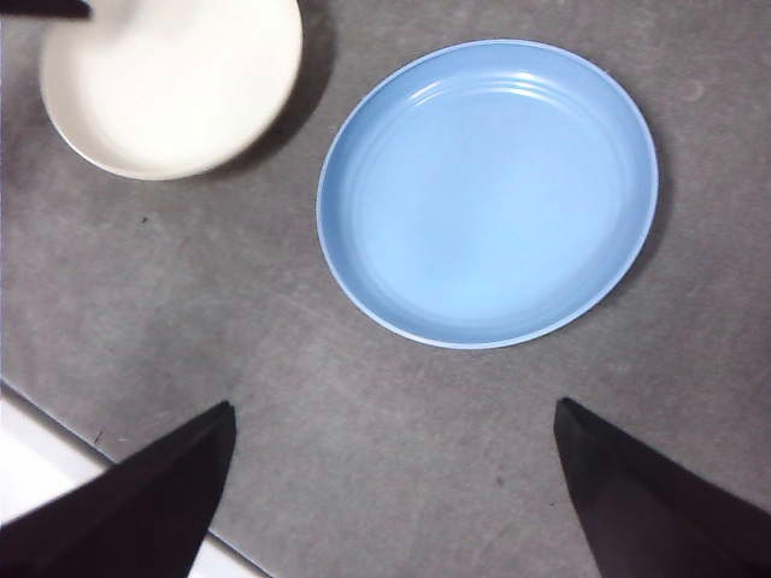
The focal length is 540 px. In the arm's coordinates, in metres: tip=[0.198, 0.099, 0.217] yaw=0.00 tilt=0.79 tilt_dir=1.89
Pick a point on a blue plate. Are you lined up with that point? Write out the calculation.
Blue plate: pixel (488, 183)
Spot straight below the gripper: (503, 466)
Offset right in the picture ≈ 0.004 m
Offset up in the picture ≈ 0.168 m
Picture right, in the arm's axes = (cos(yaw), sin(yaw)) = (cos(0.00), sin(0.00)) = (1.000, 0.000)
Picture up, in the arm's axes = (-sin(yaw), cos(yaw)) = (0.000, 1.000)
Move = offset right * picture right + offset up * picture up = 0.004 * (1.000, 0.000) + 0.168 * (0.000, 1.000) = (0.004, 0.168) m
New position = tip + move = (0.198, 0.099) + (0.004, 0.168) = (0.202, 0.267) m
Distance to move = sqrt(0.004^2 + 0.168^2) = 0.168 m
Lined up (within 0.02 m)? 0.168 >= 0.02, so no
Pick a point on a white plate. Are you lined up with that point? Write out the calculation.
White plate: pixel (159, 89)
Spot straight below the gripper: (503, 466)
Offset right in the picture ≈ -0.243 m
Offset up in the picture ≈ 0.281 m
Picture right, in the arm's axes = (cos(yaw), sin(yaw)) = (cos(0.00), sin(0.00)) = (1.000, 0.000)
Picture up, in the arm's axes = (-sin(yaw), cos(yaw)) = (0.000, 1.000)
Move = offset right * picture right + offset up * picture up = -0.243 * (1.000, 0.000) + 0.281 * (0.000, 1.000) = (-0.243, 0.281) m
New position = tip + move = (0.198, 0.099) + (-0.243, 0.281) = (-0.045, 0.380) m
Distance to move = sqrt((-0.243)^2 + 0.281^2) = 0.371 m
Lined up (within 0.02 m)? 0.371 >= 0.02, so no
